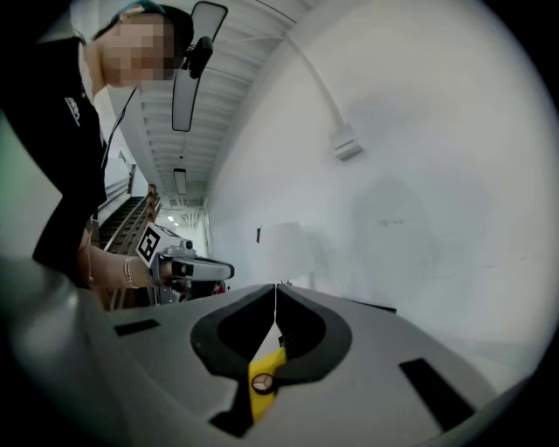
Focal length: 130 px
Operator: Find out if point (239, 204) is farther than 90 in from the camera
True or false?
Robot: False.
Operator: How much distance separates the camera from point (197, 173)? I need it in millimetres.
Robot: The depth is 2763 mm.
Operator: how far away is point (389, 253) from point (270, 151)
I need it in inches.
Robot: 30.4 in or so.
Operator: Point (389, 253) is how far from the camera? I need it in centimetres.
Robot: 28.8 cm or so.
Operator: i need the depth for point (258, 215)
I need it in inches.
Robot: About 35.3 in.
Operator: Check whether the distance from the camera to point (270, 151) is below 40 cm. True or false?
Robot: False.
